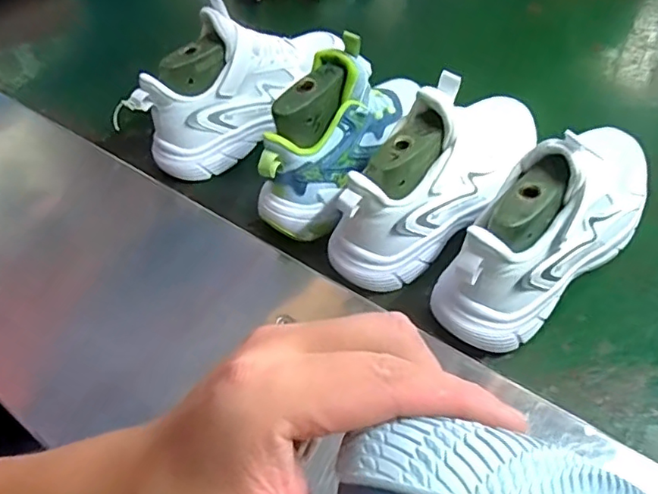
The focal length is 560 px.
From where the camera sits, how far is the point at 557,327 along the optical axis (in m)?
0.474

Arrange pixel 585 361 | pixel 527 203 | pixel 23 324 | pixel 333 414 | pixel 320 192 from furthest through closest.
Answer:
pixel 23 324 → pixel 320 192 → pixel 585 361 → pixel 527 203 → pixel 333 414

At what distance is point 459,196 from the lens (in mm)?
510

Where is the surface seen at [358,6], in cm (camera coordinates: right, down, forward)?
(5.4, -44.1, 102.0)

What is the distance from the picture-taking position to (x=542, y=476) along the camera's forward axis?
0.467ft

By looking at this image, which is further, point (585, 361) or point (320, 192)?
point (320, 192)

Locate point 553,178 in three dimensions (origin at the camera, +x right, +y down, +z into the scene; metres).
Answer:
(0.173, -0.053, 0.429)

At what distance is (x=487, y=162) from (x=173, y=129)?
0.319 m

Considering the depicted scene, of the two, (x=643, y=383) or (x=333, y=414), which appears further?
(x=643, y=383)

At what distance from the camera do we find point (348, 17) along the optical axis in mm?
1013

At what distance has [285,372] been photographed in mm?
160

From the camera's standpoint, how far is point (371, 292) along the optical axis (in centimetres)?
50.6

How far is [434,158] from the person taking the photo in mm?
475

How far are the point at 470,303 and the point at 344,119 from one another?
200 mm

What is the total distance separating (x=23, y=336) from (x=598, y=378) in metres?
1.435

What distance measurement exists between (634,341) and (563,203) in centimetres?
13.7

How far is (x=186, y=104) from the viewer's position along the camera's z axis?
1.873ft

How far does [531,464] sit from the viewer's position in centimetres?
14.3

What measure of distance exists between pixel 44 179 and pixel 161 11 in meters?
0.556

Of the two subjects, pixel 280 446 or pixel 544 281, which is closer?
pixel 280 446

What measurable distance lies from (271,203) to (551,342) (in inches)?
10.98

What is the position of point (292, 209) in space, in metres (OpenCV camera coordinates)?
(-0.034, -0.036, 0.528)

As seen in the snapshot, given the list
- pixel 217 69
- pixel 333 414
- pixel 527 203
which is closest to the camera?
pixel 333 414
